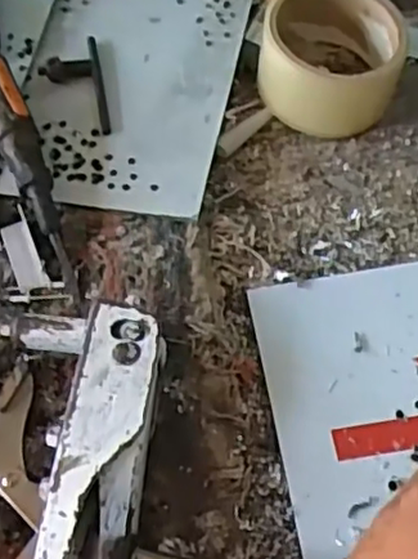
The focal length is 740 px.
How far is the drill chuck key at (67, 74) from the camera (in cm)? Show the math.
Opposite edges: (39, 67), (109, 134)
True span ≈ 6.1 cm
Span in the image = √((109 − 39)² + (134 − 67)²) = 97 px
Depth = focal length × true span ÷ span in the image = 740 × 6.1 ÷ 97 = 46.5 cm
